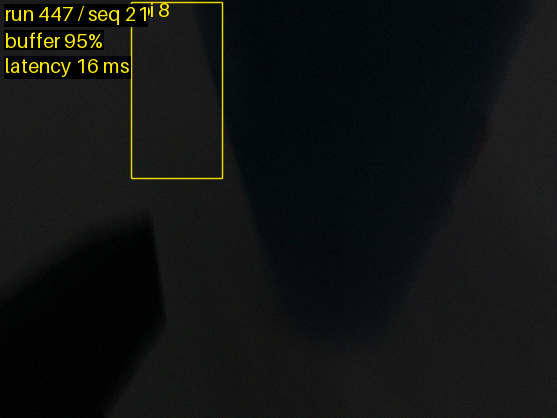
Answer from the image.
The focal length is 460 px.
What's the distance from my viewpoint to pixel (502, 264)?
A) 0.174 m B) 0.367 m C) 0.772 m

A

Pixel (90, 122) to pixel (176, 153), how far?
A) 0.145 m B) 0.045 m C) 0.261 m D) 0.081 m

B

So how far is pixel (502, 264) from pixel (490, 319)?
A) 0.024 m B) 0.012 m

A

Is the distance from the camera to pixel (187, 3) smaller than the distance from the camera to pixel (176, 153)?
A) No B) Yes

A

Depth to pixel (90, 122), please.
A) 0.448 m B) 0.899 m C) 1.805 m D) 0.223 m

D

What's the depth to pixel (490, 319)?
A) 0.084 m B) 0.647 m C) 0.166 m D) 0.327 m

C

